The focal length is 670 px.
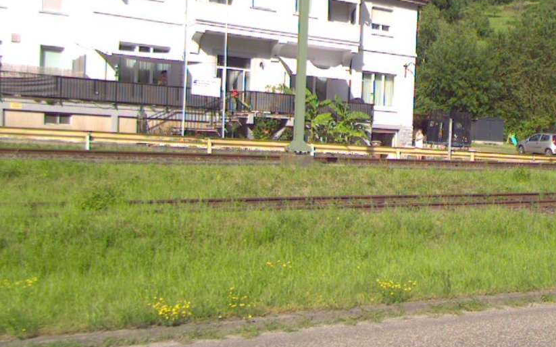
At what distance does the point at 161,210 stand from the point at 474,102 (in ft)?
162

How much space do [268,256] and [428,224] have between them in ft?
11.3

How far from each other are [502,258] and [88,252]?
513 centimetres

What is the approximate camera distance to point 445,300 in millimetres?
6819

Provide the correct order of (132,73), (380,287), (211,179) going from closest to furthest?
(380,287), (211,179), (132,73)

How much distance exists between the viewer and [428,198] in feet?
43.7

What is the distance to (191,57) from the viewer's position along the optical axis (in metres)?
30.7

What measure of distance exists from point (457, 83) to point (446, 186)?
40.0 m

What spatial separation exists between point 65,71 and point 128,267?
22369 millimetres

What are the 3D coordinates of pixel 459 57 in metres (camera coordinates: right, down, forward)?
(15.40, -9.50, 55.02)

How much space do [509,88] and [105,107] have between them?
42.2 m

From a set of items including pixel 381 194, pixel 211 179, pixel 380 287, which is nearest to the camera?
pixel 380 287

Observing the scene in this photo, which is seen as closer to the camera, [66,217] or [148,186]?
[66,217]

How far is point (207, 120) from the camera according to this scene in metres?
30.0

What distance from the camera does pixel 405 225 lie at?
34.1 ft

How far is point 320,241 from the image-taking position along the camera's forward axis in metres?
9.37

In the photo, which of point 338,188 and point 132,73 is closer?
point 338,188

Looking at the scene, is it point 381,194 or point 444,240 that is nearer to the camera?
point 444,240

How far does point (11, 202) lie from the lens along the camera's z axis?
10.7 metres

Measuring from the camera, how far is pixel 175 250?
339 inches

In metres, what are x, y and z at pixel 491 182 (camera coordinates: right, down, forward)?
(5.49, 0.22, 16.50)

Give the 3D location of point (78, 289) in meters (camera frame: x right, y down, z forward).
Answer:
(-1.83, 1.05, 6.60)

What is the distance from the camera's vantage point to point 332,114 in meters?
36.7
